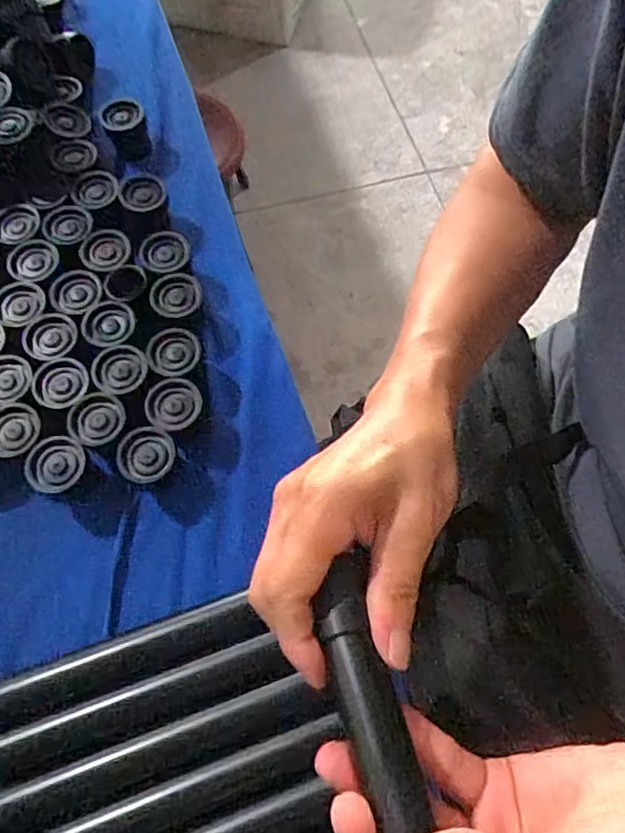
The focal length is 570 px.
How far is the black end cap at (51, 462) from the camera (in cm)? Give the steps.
Opposite edges: (23, 465), (86, 465)
Physical span ≈ 3.8 cm
Span in the image = 86 - 23 = 63 px
Depth = focal length × physical span / span in the image = 570 × 3.8 / 63 = 34.4 cm
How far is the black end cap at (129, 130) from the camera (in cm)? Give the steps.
Opposite edges: (115, 100), (140, 160)
Physical span ≈ 5.1 cm
Span in the image = √((140 - 115)² + (160 - 100)²) = 65 px
Depth = focal length × physical span / span in the image = 570 × 5.1 / 65 = 44.7 cm
